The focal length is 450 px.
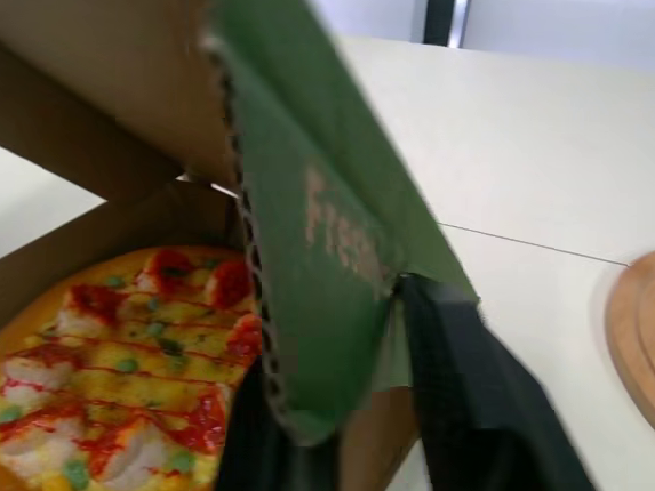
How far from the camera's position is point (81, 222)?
0.267m

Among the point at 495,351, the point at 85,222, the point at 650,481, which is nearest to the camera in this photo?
the point at 495,351

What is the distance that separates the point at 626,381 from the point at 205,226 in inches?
10.73

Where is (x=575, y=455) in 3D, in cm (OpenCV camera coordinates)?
(3.5, 3.0, 6.2)

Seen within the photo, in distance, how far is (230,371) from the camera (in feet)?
0.721

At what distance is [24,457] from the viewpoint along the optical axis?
187 millimetres

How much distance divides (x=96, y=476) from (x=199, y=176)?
0.587 ft

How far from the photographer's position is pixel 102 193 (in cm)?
26.8

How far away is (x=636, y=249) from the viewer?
0.314 m

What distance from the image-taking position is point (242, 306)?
25.3cm

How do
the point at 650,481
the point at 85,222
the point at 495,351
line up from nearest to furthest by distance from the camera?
the point at 495,351 < the point at 650,481 < the point at 85,222

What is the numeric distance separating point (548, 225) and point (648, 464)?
0.175 meters

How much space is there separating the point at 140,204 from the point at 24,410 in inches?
5.27

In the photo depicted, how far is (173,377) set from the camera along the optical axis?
0.719 ft

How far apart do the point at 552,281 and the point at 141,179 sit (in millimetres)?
273

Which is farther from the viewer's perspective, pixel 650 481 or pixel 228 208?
pixel 228 208

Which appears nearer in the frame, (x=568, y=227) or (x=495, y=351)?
(x=495, y=351)

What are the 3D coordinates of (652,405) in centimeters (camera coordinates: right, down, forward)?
(16.4, 8.1, 22.2)

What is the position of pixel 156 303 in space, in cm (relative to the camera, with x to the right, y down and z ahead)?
(-9.7, 3.3, 25.6)

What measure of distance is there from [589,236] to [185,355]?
0.947ft

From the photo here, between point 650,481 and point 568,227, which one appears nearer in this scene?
point 650,481

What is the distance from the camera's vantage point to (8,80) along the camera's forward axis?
203 millimetres

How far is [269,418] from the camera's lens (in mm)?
63
